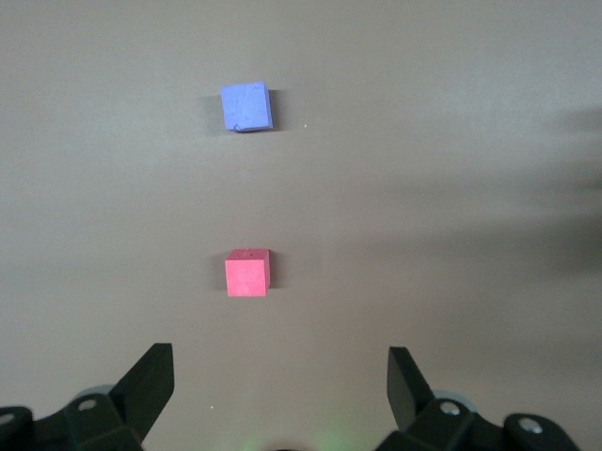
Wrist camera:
How wide is the purple-blue cube at (247, 113), for grasping purposes?
[1] 65 mm [2] 13 mm [3] 22 mm [4] 38 mm
[1] 65 mm
distance from the purple-blue cube at (247, 113) to the pinkish-red cube at (247, 265)?
[1] 220 mm [2] 470 mm [3] 321 mm
[1] 220 mm
Give your best guess for how wide the pinkish-red cube at (247, 265) is.
[1] 136 mm [2] 32 mm [3] 66 mm
[3] 66 mm
Checking: how far is the purple-blue cube at (247, 113) from my camera right now?
[1] 501 mm [2] 2215 mm [3] 1054 mm
[1] 501 mm
Give me the range from the camera to the pinkish-red cube at (247, 265).
[1] 840 mm [2] 358 mm [3] 548 mm [4] 234 mm
[3] 548 mm
